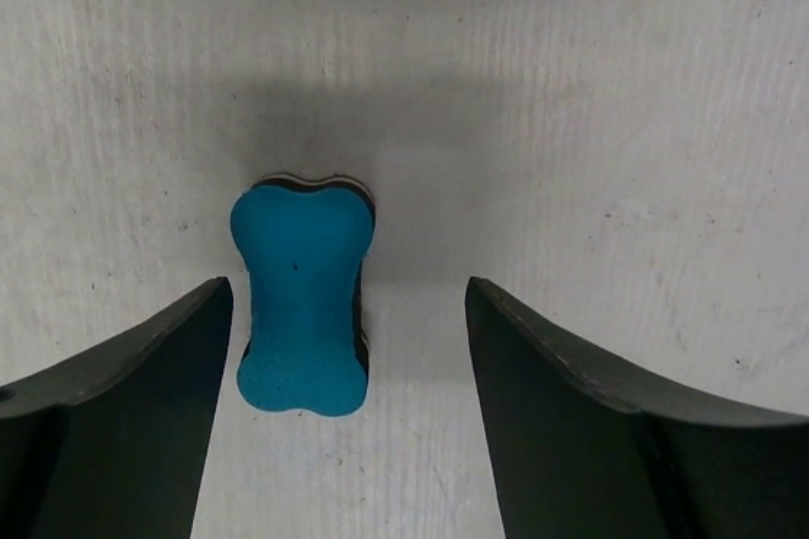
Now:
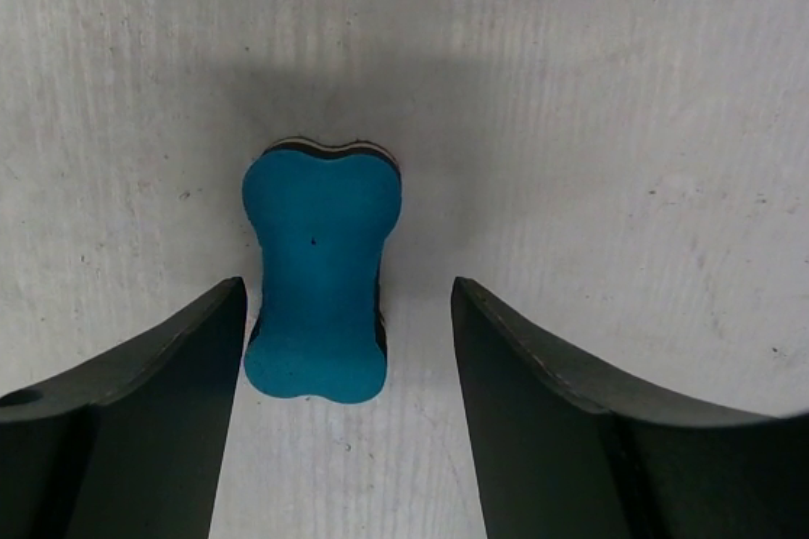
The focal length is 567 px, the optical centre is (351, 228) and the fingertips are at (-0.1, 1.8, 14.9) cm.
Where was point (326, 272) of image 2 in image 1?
[308, 294]
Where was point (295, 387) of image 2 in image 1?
[284, 402]
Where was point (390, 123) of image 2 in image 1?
[365, 159]
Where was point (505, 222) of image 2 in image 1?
[474, 245]
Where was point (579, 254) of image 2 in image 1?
[544, 274]
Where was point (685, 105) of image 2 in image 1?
[631, 135]
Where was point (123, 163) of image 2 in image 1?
[128, 199]
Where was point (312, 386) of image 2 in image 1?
[300, 400]
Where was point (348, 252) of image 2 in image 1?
[327, 276]
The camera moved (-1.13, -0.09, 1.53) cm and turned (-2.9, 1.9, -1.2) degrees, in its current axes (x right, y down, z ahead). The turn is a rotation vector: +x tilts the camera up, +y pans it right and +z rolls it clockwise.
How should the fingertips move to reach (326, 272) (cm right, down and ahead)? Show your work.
In image 1: (308, 294)
Lens distortion: small
With the camera's turn undone = (308, 294) rotated by (2.9, -1.9, 1.2) degrees = (288, 264)
Parallax in x = 288 - 326 = -38 px
Pixels from centre = 288 - 351 = -63 px
Depth = (focal length * move right - pixels from centre * move ahead) / parallax = (567 * (-1.13) - (-63) * 1.53) / (-38) = (-640.71 - (-96.39)) / (-38) = -544.32 / (-38) = 14.3 cm
Right of the camera = (x - centre x) * depth / focal length = (326 - 351) * 14.3 / 567 = -0.6 cm
Down from the camera = (y - centre y) * depth / focal length = (272 - 228) * 14.3 / 567 = 1.1 cm
From the fingertips = (right, down, depth) - fingertips = (-0.6, 1.1, 14.3) - (-0.1, 1.8, 14.9) = (-0.5, -0.7, -0.6) cm
Between the fingers? yes
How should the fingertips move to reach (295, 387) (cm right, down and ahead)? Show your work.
In image 1: (284, 402)
Lens distortion: small
With the camera's turn undone = (284, 402) rotated by (2.9, -1.9, 1.2) degrees = (263, 370)
Parallax in x = 263 - 295 = -32 px
Pixels from centre = 263 - 351 = -88 px
Depth = (focal length * move right - pixels from centre * move ahead) / parallax = (567 * (-1.13) - (-88) * 1.53) / (-32) = (-640.71 - (-134.64)) / (-32) = -506.07 / (-32) = 15.8 cm
Right of the camera = (x - centre x) * depth / focal length = (295 - 351) * 15.8 / 567 = -1.6 cm
Down from the camera = (y - centre y) * depth / focal length = (387 - 228) * 15.8 / 567 = 4.4 cm
From the fingertips = (right, down, depth) - fingertips = (-1.6, 4.4, 15.8) - (-0.1, 1.8, 14.9) = (-1.5, 2.6, 0.9) cm
Between the fingers? no
